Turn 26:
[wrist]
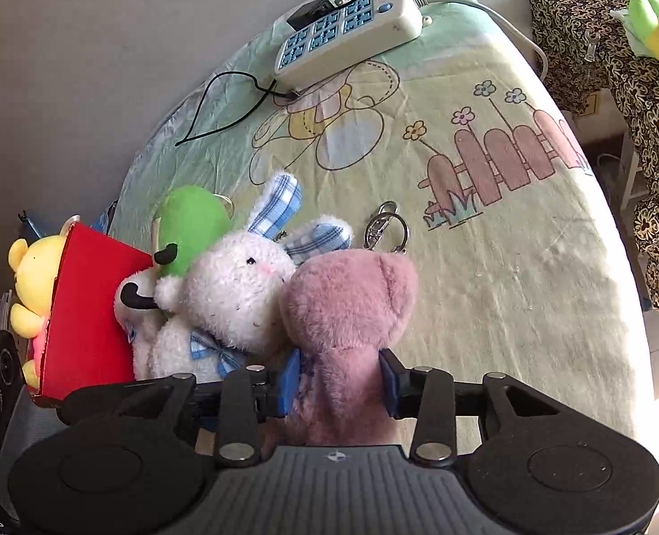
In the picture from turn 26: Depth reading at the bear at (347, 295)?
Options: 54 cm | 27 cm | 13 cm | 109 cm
13 cm
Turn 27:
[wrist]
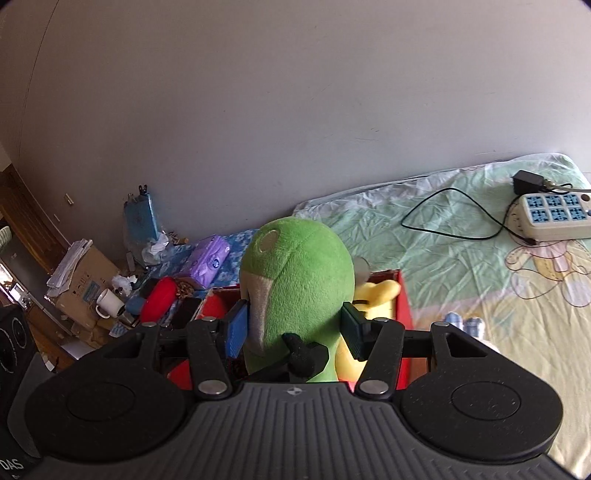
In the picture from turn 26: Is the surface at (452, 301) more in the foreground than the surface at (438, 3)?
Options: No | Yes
Yes
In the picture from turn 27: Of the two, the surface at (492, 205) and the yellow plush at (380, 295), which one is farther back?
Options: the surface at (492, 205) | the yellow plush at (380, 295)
the surface at (492, 205)
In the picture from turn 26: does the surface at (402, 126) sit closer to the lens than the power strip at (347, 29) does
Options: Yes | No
Yes
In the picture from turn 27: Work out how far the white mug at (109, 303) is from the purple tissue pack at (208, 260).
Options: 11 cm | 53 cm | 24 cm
53 cm
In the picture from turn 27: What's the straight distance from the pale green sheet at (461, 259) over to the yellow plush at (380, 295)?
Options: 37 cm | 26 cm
26 cm
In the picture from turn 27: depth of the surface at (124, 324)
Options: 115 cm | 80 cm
80 cm
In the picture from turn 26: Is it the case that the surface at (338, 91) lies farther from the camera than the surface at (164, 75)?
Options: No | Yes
No
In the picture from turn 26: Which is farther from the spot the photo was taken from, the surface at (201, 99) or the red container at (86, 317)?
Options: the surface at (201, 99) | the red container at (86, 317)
the surface at (201, 99)
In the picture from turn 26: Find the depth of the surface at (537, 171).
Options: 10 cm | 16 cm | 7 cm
16 cm
